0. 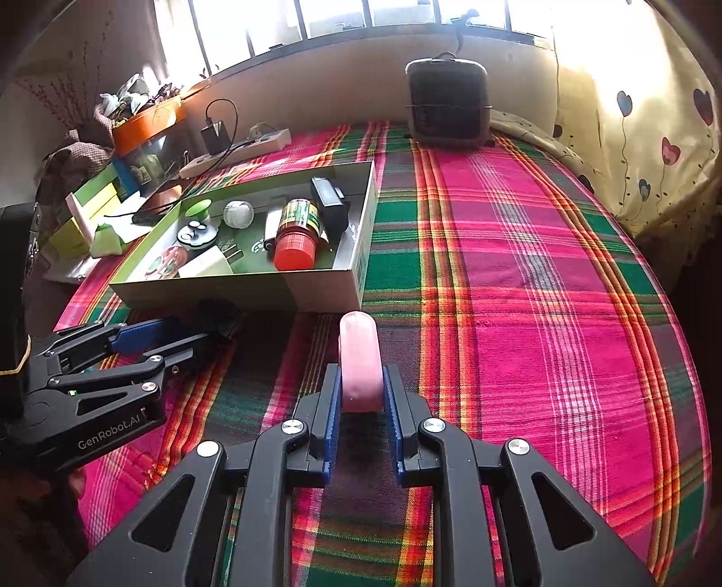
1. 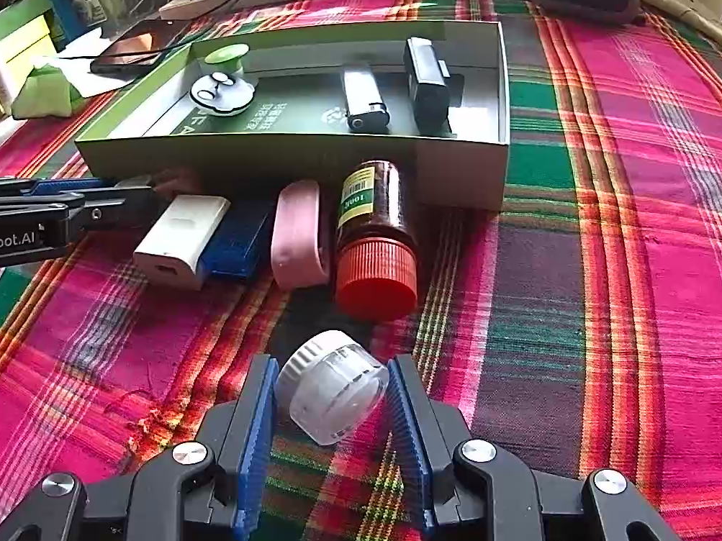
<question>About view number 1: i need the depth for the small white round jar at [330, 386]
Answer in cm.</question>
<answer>Along the camera's viewing axis, the small white round jar at [330, 386] is 10.5cm out.</answer>
